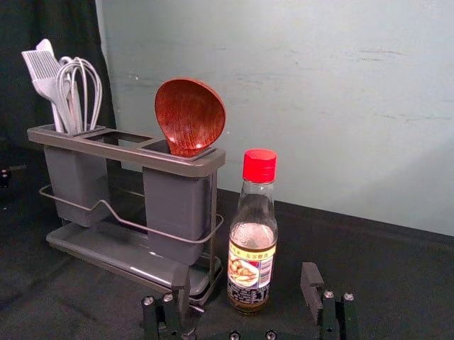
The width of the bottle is 1.7 inches.
